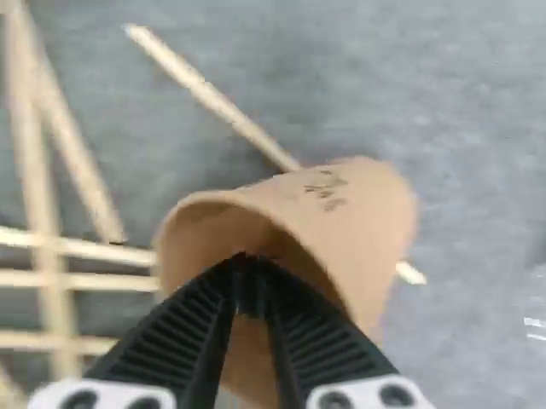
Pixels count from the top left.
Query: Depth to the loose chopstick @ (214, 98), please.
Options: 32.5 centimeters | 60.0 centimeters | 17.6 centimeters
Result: 17.6 centimeters
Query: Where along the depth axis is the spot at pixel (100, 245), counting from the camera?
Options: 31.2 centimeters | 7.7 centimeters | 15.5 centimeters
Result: 15.5 centimeters
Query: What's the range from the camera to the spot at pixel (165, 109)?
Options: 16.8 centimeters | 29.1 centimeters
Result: 16.8 centimeters
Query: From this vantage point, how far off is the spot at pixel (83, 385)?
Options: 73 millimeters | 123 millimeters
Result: 73 millimeters
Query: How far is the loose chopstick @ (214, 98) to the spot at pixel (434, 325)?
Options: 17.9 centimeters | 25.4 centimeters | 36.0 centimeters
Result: 17.9 centimeters
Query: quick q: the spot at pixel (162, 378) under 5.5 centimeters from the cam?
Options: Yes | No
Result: No
